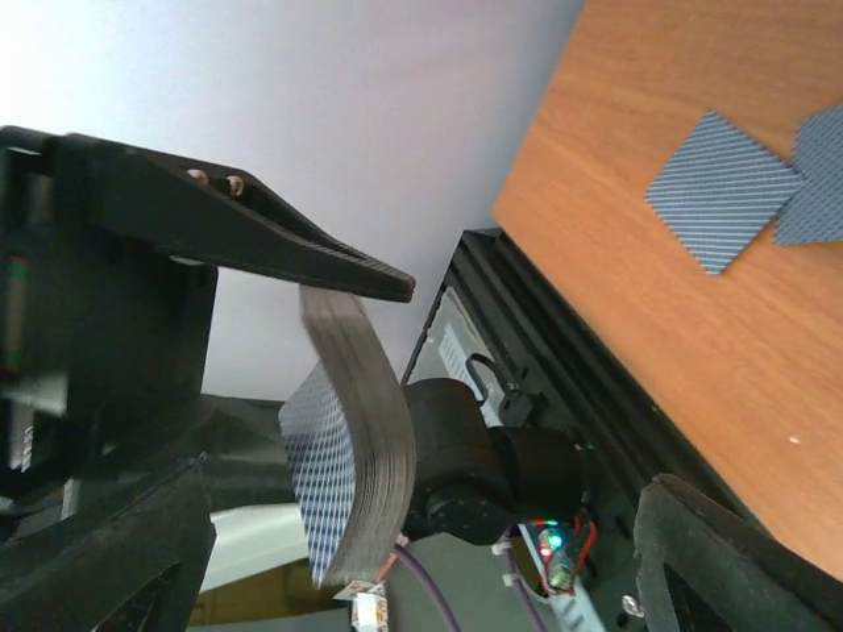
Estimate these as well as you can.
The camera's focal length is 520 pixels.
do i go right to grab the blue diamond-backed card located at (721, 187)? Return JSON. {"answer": true}
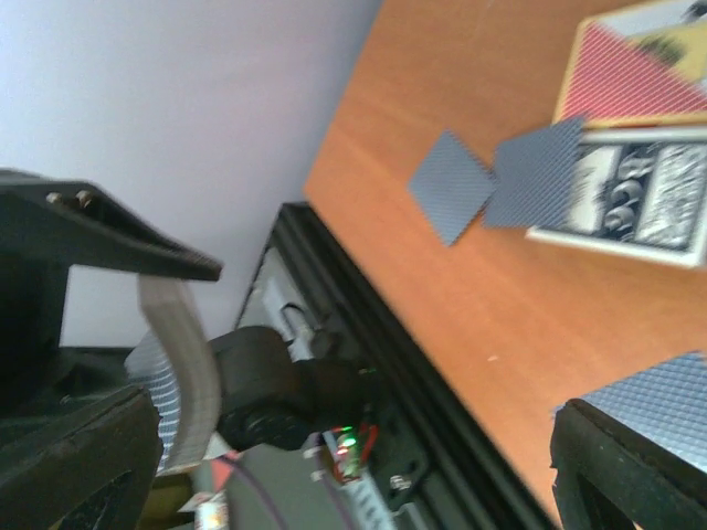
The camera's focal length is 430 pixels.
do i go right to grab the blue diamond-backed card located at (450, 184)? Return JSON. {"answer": true}
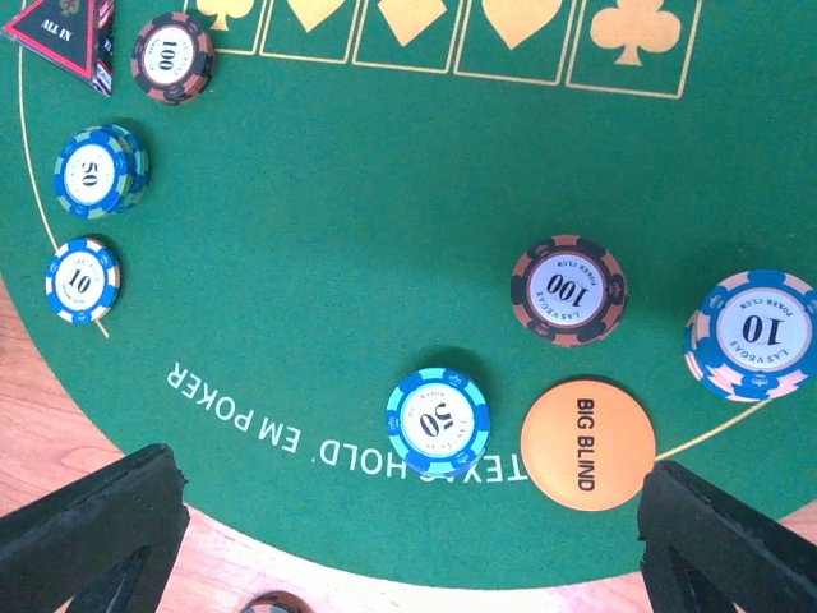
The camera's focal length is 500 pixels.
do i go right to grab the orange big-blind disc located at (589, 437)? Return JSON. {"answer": true}
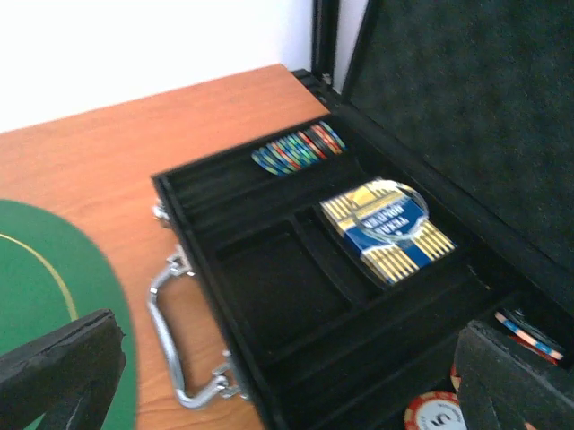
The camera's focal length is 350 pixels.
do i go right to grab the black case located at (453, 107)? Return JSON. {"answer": true}
